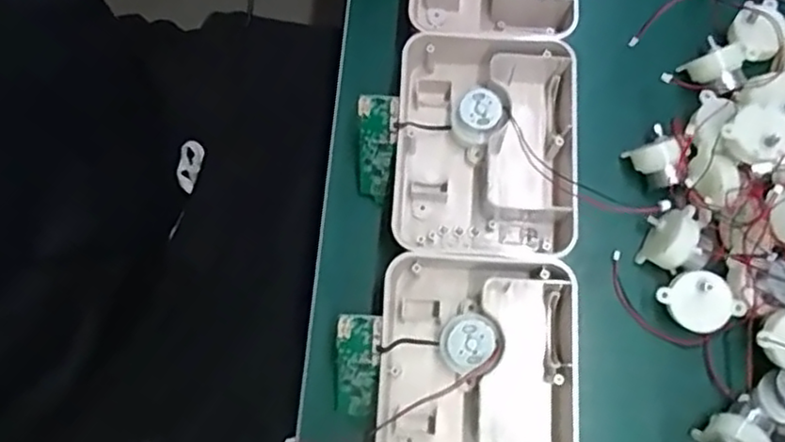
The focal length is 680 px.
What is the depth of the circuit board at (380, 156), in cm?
38.4
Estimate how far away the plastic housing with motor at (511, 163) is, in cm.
38.5
